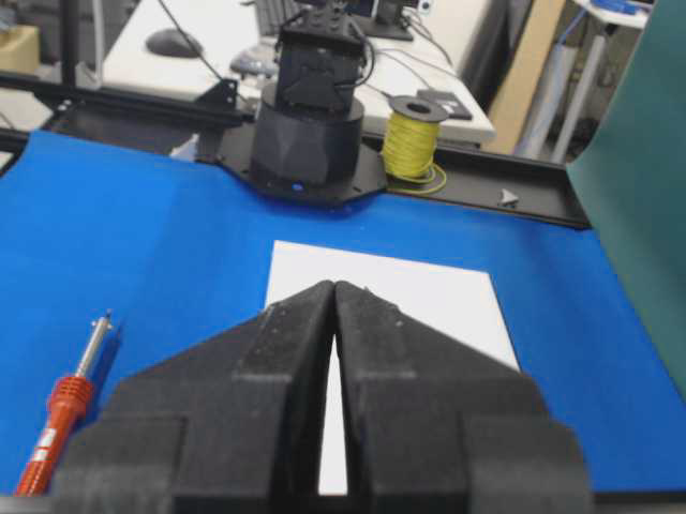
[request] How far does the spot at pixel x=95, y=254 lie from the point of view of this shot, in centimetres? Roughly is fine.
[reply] 63 cm
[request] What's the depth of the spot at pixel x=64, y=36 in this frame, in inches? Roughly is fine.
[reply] 37 in
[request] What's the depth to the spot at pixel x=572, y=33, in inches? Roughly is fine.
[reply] 108 in
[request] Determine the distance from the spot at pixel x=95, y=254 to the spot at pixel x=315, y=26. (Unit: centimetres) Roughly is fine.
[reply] 30 cm
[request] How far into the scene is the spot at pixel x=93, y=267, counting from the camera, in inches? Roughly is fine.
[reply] 24 in
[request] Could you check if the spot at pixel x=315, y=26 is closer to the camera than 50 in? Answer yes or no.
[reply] Yes
